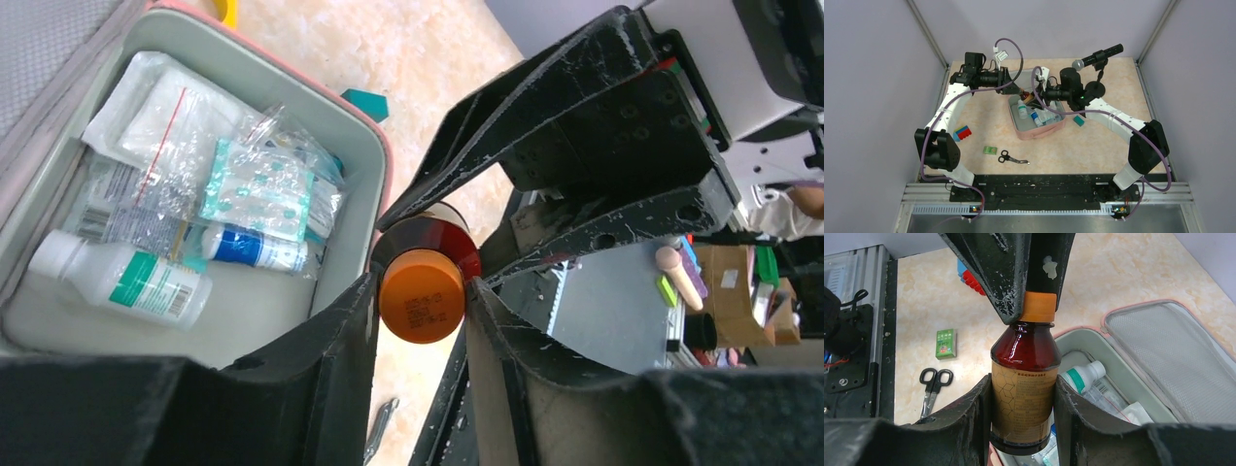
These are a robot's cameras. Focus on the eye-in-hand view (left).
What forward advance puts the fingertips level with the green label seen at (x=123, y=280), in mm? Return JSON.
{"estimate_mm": 68}
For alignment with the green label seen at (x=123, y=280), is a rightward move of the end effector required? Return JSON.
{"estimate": false}
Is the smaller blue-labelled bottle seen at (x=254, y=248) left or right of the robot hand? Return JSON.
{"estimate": "left"}
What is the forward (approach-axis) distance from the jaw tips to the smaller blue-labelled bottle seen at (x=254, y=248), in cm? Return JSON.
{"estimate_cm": 12.9}
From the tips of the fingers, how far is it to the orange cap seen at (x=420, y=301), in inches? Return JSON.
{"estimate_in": 0.5}
